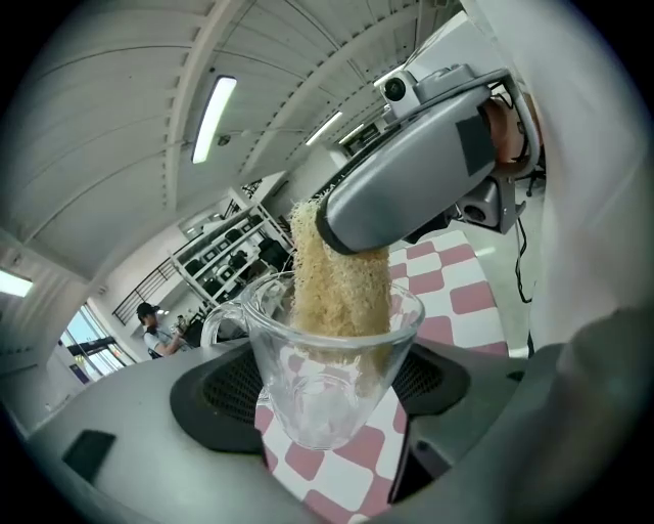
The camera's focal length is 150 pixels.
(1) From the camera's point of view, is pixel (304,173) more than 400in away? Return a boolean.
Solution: False
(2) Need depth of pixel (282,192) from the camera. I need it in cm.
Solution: The z-distance from the camera to pixel (282,192) is 535.7cm.
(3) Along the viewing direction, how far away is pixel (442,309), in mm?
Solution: From the viewpoint of this photo, pixel (442,309) is 254mm away.
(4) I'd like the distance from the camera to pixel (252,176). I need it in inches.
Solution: Relative to the camera, pixel (252,176) sits at a depth of 137.0in.
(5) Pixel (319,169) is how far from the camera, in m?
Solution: The camera sees pixel (319,169) at a depth of 4.741m.
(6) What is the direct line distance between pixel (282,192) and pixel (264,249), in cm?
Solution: The distance of pixel (282,192) from pixel (264,249) is about 365.2cm.
